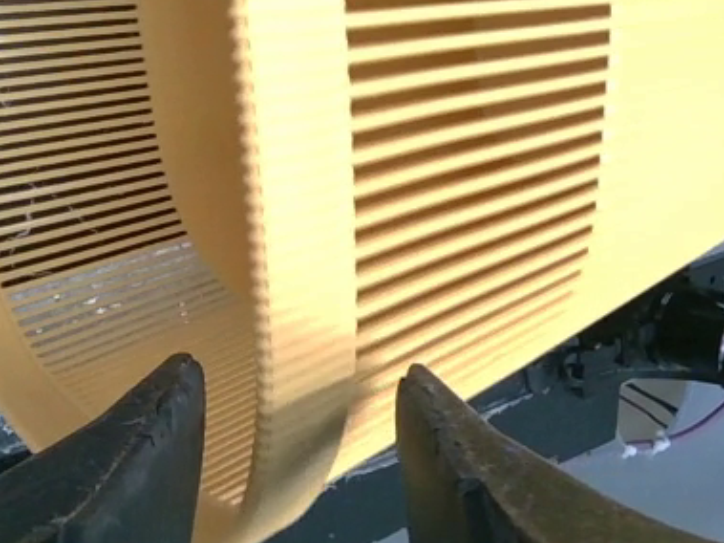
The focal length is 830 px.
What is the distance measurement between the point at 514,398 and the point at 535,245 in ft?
1.28

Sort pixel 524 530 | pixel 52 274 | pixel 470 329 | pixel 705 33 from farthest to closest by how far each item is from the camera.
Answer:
pixel 52 274 > pixel 705 33 > pixel 470 329 > pixel 524 530

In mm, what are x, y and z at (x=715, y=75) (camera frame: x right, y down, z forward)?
(90, -50, 216)

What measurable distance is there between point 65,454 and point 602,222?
13.6 cm

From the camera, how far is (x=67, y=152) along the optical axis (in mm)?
255

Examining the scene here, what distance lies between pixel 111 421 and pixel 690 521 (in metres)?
0.72

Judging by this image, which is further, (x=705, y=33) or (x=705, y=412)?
(x=705, y=412)

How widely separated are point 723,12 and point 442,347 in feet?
0.39

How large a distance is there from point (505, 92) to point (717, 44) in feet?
0.30

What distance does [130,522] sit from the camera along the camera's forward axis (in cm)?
8.4

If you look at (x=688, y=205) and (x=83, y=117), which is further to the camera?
(x=83, y=117)

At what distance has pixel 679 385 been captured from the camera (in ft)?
2.19

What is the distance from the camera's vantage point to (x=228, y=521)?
147 mm

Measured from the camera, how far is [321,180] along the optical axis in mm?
121

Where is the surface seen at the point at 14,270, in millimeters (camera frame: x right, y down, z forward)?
(-107, 0, 248)

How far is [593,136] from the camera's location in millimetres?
180

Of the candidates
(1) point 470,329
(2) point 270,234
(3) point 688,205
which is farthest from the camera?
(3) point 688,205

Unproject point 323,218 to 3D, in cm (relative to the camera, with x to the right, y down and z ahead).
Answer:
(-0.6, -0.8, 12.3)

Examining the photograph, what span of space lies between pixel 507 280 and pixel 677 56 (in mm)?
74

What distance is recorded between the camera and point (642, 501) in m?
0.67

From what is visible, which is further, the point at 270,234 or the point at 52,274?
the point at 52,274

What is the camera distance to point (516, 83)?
0.15 meters

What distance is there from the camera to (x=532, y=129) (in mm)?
162
